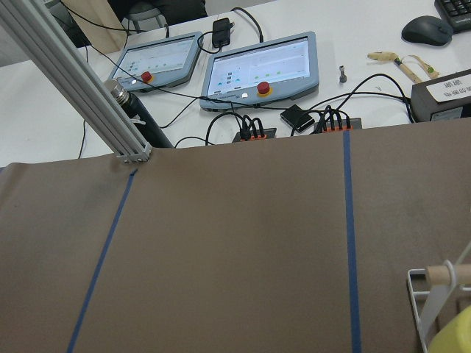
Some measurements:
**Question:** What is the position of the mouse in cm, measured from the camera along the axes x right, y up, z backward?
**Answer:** 42.7, 32.5, -75.6

